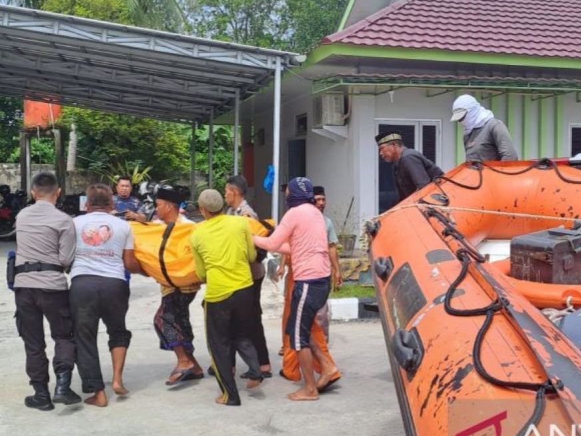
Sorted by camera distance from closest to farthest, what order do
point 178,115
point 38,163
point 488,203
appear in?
point 488,203 < point 178,115 < point 38,163

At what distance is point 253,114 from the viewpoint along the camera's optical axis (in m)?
15.2

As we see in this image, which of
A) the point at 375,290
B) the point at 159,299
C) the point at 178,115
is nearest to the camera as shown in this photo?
the point at 375,290

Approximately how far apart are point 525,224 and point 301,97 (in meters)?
7.07

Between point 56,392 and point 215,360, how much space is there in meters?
1.09

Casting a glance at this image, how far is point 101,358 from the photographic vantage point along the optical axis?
565cm

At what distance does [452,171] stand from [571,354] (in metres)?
3.18

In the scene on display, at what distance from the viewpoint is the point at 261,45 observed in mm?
24550

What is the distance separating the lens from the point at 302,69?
30.8 ft

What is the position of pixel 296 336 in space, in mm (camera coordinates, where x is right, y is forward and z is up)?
(41, 4511, -802)

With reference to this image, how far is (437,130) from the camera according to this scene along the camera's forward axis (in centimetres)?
960

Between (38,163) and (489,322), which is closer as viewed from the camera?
(489,322)

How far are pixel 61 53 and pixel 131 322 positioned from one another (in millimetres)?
4760

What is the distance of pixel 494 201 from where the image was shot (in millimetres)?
4764

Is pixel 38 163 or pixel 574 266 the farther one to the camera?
pixel 38 163

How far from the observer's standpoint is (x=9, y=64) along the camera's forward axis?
11.0 metres

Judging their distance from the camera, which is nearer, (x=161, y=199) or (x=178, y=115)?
(x=161, y=199)

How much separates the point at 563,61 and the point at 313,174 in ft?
14.1

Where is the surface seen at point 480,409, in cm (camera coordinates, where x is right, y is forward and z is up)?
(53, 183, -53)

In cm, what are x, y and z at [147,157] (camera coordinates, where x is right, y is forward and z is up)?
(-402, 1869, 170)

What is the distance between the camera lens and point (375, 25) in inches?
364

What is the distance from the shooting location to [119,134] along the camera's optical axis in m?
18.3

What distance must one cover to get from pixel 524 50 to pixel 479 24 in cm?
108
